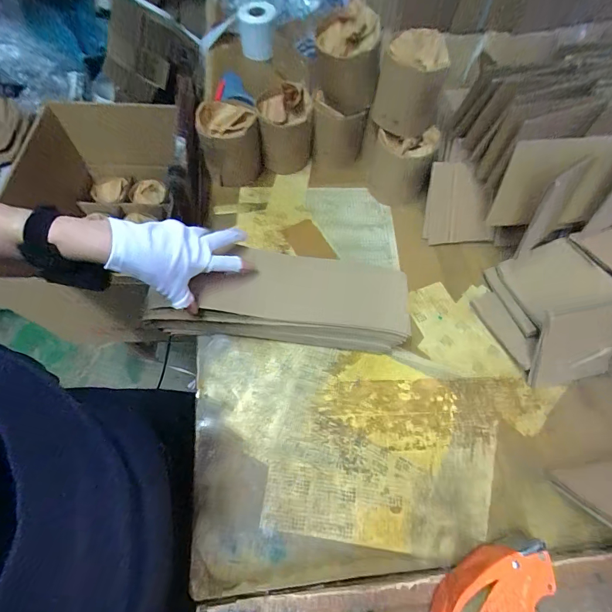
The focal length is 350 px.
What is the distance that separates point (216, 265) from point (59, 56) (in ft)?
6.107

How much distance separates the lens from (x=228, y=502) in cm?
45.3

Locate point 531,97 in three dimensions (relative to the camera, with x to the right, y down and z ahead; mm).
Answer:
(296, -273, 456)

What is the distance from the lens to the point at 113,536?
28.0 cm

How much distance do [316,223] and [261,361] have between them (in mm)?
286

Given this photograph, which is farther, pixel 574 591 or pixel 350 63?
pixel 350 63

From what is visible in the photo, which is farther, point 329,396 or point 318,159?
point 318,159

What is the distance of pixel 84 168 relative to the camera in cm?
107.0

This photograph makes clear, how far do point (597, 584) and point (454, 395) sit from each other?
258mm

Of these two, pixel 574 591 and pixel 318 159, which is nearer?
pixel 574 591

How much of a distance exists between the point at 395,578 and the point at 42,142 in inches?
53.89

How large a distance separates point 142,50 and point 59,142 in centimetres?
54.0

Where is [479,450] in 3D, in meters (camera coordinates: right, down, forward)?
(0.240, 0.200, 0.482)

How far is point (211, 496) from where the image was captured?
1.495ft

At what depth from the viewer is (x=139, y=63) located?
1.324 m

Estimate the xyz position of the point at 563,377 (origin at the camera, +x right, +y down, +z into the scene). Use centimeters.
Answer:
(38.4, 10.7, 52.0)

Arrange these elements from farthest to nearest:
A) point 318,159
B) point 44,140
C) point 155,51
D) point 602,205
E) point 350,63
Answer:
1. point 155,51
2. point 44,140
3. point 318,159
4. point 350,63
5. point 602,205

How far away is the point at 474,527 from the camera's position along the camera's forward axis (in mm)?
445

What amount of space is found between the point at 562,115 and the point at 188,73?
119.8cm

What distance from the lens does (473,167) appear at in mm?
586

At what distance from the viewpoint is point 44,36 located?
1.575 metres

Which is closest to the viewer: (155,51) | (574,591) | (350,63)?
(574,591)

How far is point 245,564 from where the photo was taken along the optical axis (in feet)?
1.374
